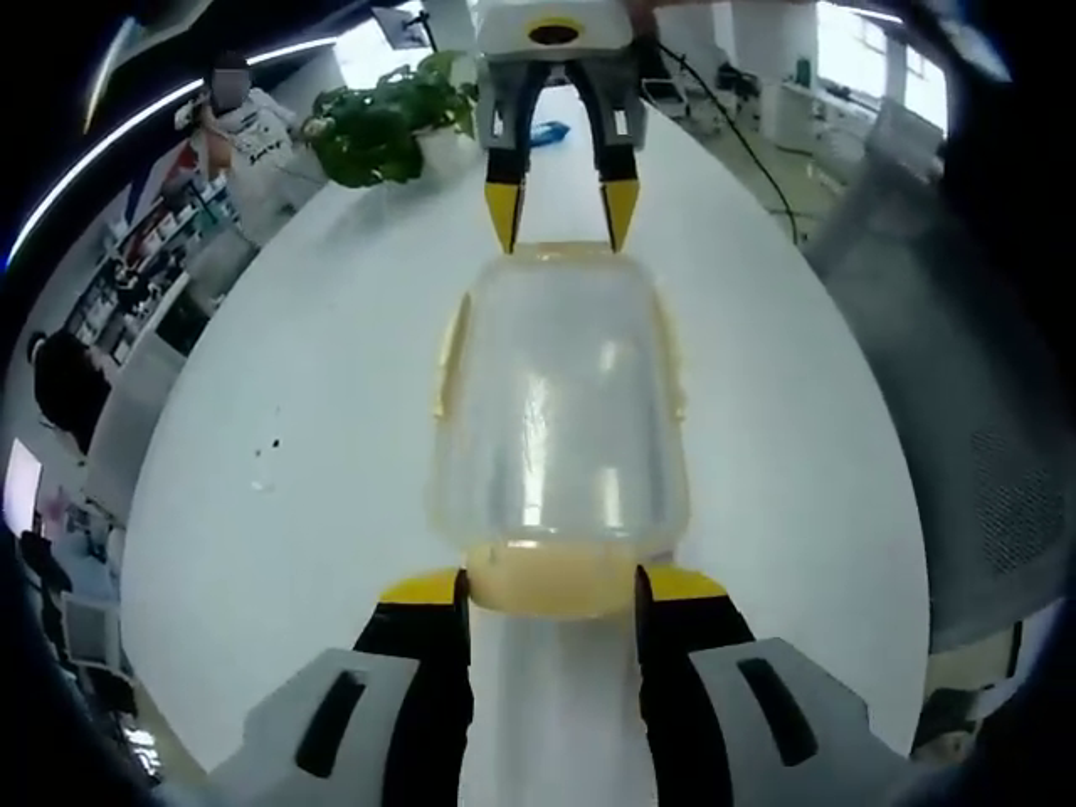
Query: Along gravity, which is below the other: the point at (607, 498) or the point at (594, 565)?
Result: the point at (607, 498)
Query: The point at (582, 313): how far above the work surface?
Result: roughly 0.046 m
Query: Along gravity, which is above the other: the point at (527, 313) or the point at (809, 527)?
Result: the point at (527, 313)
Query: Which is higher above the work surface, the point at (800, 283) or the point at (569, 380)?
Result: the point at (569, 380)
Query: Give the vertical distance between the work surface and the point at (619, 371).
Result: roughly 0.032 m
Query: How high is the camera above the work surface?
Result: roughly 0.220 m
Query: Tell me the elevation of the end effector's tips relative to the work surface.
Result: roughly 0.091 m
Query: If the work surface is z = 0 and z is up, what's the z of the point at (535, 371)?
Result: roughly 0.040 m
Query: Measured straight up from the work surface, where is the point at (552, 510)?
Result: roughly 0.032 m
